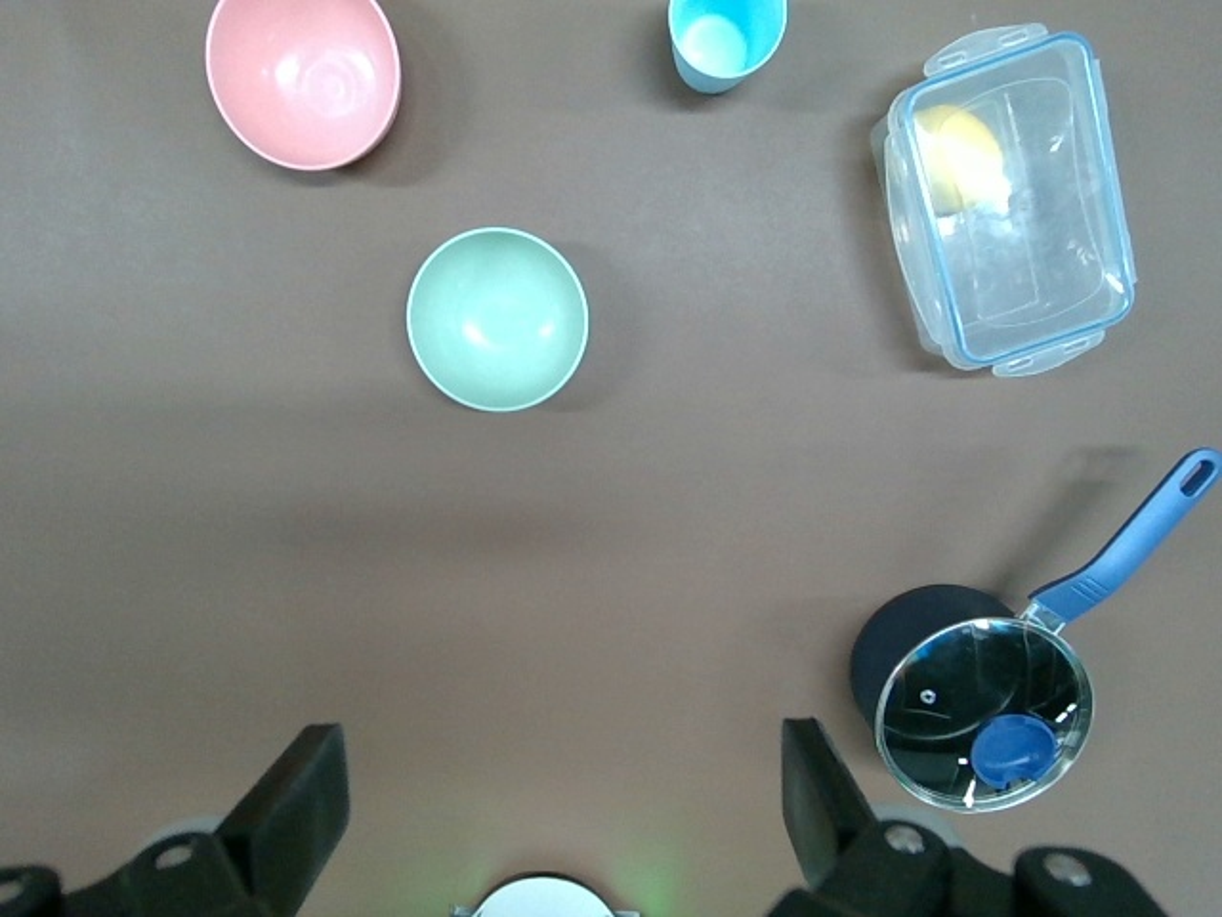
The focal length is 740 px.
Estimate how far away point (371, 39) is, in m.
0.541
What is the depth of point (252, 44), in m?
0.530
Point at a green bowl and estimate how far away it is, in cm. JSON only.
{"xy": [499, 316], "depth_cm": 59.5}
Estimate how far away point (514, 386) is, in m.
0.589
